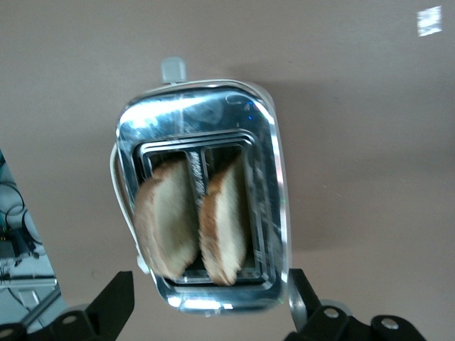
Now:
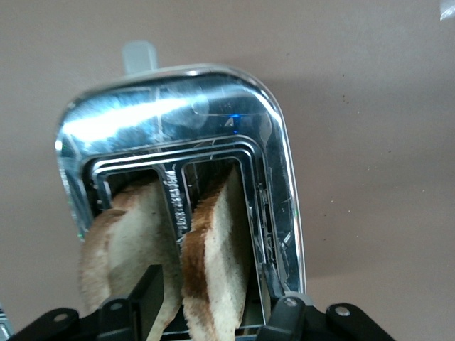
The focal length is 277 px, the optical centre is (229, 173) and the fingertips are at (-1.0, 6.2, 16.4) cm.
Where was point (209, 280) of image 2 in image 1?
[219, 228]
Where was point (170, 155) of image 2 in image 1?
[195, 142]
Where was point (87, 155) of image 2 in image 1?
[137, 139]
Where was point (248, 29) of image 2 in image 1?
[259, 40]
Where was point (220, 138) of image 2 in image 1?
[229, 131]
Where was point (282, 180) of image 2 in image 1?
[272, 162]
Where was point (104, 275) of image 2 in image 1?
[151, 220]
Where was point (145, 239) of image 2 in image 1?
[175, 201]
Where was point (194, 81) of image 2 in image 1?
[213, 91]
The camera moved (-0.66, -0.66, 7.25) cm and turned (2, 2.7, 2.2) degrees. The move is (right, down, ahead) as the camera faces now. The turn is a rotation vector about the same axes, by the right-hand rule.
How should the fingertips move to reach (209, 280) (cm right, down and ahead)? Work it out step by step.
In image 1: (219, 228)
Lens distortion: small
Without the rotation = (219, 228) rotated by (-2, -2.7, -2.2) degrees = (208, 239)
Parallax in y = 239 - 280 = -41 px
Pixels from centre = 239 - 173 = 66 px
Depth = (focal length * move down - pixels from centre * move ahead) / parallax = (277 * (-0.66) - 66 * 7.25) / (-41) = (-182.82 - 478.5) / (-41) = -661.32 / (-41) = 16.1 cm
Right of the camera = (x - centre x) * depth / focal length = (209 - 229) * 16.1 / 277 = -1.2 cm
Down from the camera = (y - centre y) * depth / focal length = (280 - 173) * 16.1 / 277 = 6.2 cm
From the fingertips = (right, down, depth) - fingertips = (-1.2, 6.2, 16.1) - (-1.0, 6.2, 16.4) = (-0.2, 0.0, -0.3) cm
Between the fingers? yes
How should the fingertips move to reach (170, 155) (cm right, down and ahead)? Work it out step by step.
In image 1: (195, 142)
Lens distortion: small, but the shift is too small to rely on once the turn is undone
Depth ~ 16.4 cm
Right of the camera = (x - centre x) * depth / focal length = (170 - 229) * 16.4 / 277 = -3.5 cm
Down from the camera = (y - centre y) * depth / focal length = (155 - 173) * 16.4 / 277 = -1.1 cm
From the fingertips = (right, down, depth) - fingertips = (-3.5, -1.1, 16.4) - (-1.0, 6.2, 16.4) = (-2.5, -7.3, 0.0) cm
Between the fingers? no
